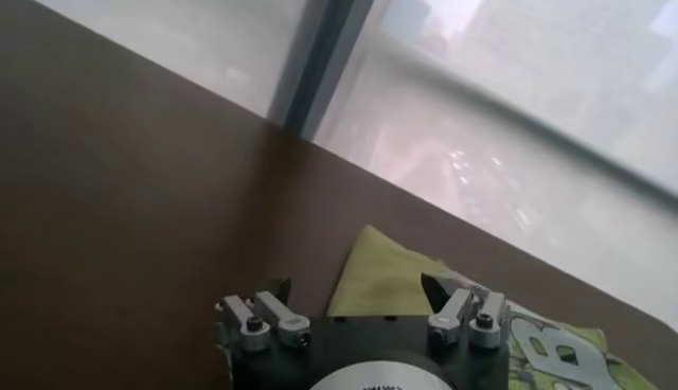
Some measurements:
Tell me how far it is between the T-shirt @ (382,278) and the point at (262,208). [centimeters] Number only. 12.8
Estimate how far from the lens the T-shirt @ (382,278) is. [centimeters] Number only. 30.4
Which of these two is further from the camera: the point at (660,335), the point at (576,80)? point at (576,80)
How far into the scene is the point at (33,290), counting from the camera (centimeters)? Number only. 17.8
Identify the one closer to the camera: the point at (160,74) or the point at (435,48). point at (160,74)
